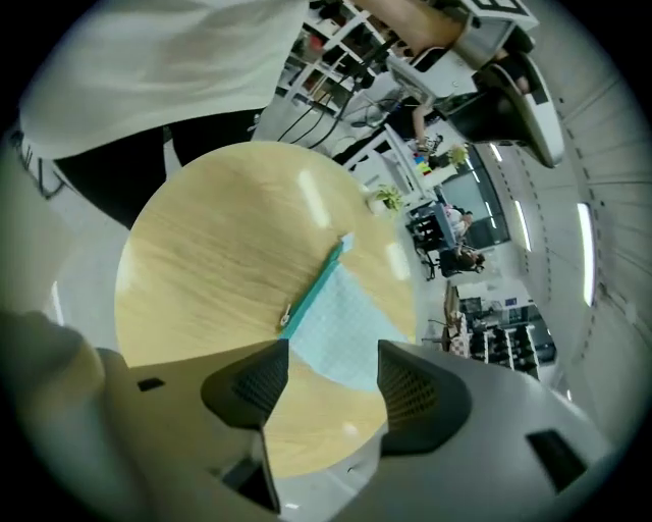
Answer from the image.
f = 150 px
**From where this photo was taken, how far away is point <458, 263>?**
Point <458, 263> sits about 2402 mm away.

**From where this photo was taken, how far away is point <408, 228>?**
Point <408, 228> sits about 2912 mm away.

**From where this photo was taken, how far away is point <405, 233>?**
Point <405, 233> sits about 2760 mm away.

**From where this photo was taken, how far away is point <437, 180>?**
Point <437, 180> sits about 900 mm away.

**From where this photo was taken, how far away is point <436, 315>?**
Point <436, 315> sits about 2942 mm away.

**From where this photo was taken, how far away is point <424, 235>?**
Point <424, 235> sits about 3088 mm away.

